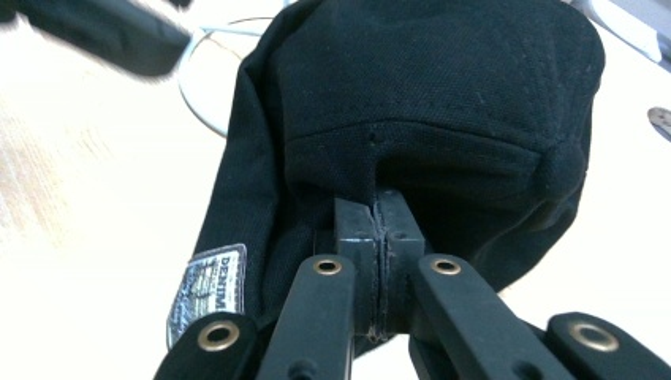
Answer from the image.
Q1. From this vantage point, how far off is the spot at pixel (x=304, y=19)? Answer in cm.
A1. 11.1 centimetres

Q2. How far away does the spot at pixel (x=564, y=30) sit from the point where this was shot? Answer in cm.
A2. 8.9 centimetres

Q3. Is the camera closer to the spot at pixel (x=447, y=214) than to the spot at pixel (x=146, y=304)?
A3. yes

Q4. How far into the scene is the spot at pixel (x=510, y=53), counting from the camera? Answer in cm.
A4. 8.4 centimetres

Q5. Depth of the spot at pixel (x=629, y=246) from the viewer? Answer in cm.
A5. 22.6 centimetres

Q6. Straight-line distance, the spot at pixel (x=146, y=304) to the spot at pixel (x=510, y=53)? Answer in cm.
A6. 16.9 centimetres

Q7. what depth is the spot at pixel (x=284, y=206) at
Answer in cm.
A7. 10.3 centimetres

